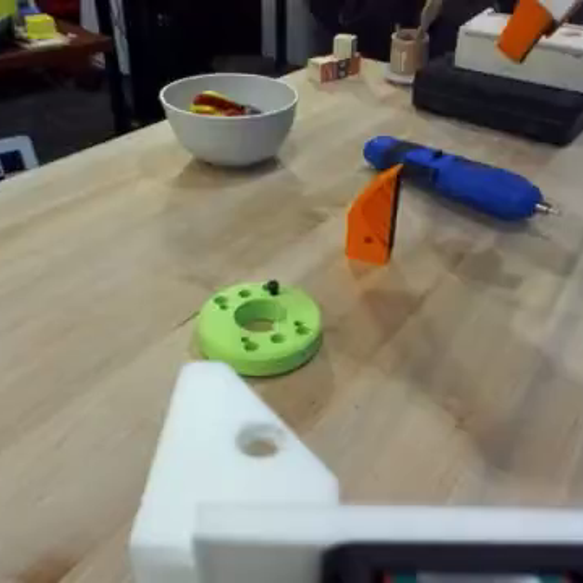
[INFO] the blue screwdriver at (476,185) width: 0.040 m
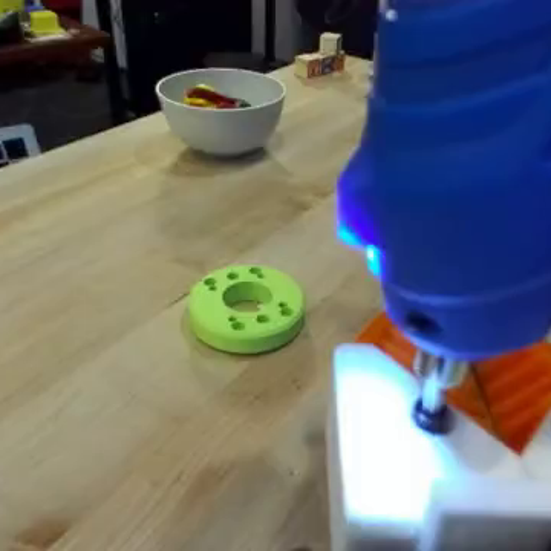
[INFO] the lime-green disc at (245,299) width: 0.085 m
